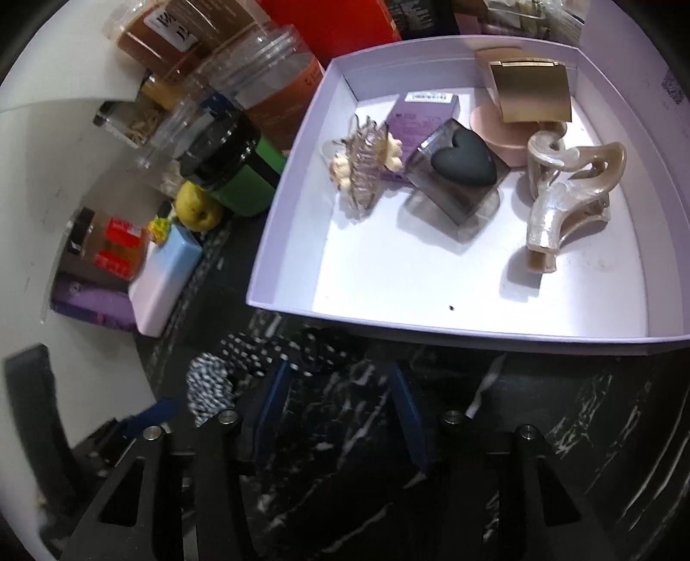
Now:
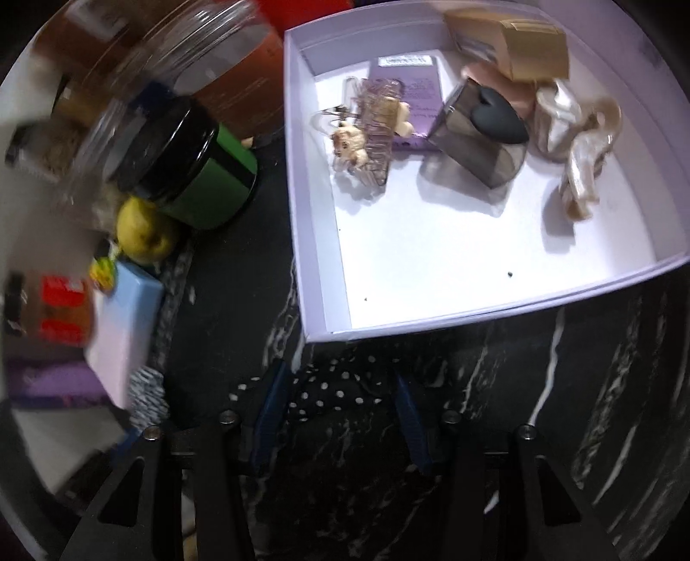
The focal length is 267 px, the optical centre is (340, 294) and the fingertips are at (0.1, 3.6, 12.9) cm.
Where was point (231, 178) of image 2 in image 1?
[264, 181]
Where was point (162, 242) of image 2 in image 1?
[208, 218]
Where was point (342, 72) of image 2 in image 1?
[379, 101]
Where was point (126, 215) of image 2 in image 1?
[184, 190]
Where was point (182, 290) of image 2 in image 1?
[215, 257]
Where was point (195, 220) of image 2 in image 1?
[234, 207]
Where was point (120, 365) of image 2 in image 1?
[151, 302]
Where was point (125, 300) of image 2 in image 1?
[170, 253]
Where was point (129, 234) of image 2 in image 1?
[183, 206]
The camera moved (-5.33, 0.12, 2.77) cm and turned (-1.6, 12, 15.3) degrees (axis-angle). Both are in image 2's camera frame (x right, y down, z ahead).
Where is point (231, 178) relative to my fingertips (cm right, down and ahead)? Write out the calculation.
Same point in image 1: (264, 181)
Lens distortion: significant, but it mostly cancels in the depth
Without the rotation = (264, 181) rotated by (1.6, -12, -15.3) degrees = (165, 195)
Parallax in x = 165 - 231 = -66 px
Pixels from centre = 165 - 340 = -175 px
Depth = (focal length × move right - pixels from centre × move ahead) / parallax = (267 × (-5.33) - (-175) × 2.77) / (-66) = (-1423.11 - (-484.75)) / (-66) = -938.36 / (-66) = 14.2 cm
Right of the camera ≈ -6.6 cm
Down from the camera ≈ -7.1 cm
From the fingertips = (right, down, depth) - fingertips = (-6.6, -7.1, 14.2) - (0.1, 3.6, 12.9) = (-6.7, -10.7, 1.3) cm
Between the fingers? no
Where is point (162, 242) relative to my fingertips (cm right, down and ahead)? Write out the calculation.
Same point in image 1: (208, 218)
Lens distortion: too large to triangulate
Depth by eye ≈ 16.4 cm
Right of the camera ≈ -13.3 cm
Down from the camera ≈ -3.9 cm
From the fingertips = (right, down, depth) - fingertips = (-13.3, -3.9, 16.4) - (0.1, 3.6, 12.9) = (-13.4, -7.5, 3.5) cm
Between the fingers? no
